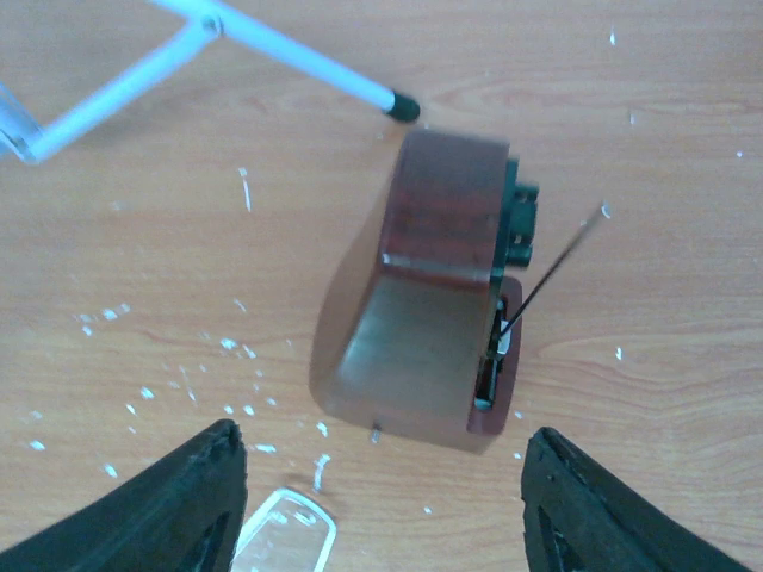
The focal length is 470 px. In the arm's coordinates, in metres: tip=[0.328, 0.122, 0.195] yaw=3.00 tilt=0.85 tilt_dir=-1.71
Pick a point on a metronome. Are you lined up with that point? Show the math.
Metronome: at (444, 244)
Spot straight below the gripper: (391, 454)
Offset right in the image ≈ 0.012 m
Offset up in the image ≈ 0.038 m
Image right, in the arm's axes = (cos(yaw), sin(yaw)) = (cos(3.00), sin(3.00)) = (-0.990, 0.141)
Image up, in the arm's axes = (-sin(yaw), cos(yaw)) = (-0.141, -0.990)
Move = offset right · image right + offset up · image up = 0.012 · (-0.990, 0.141) + 0.038 · (-0.141, -0.990) = (-0.017, -0.036) m
Target = tip + move = (0.328, 0.122) + (-0.017, -0.036) = (0.311, 0.086) m
Length of the move = √((-0.017)² + (-0.036)²) = 0.040 m
Lined up (within 0.02 m)? 0.040 ≥ 0.02, so no
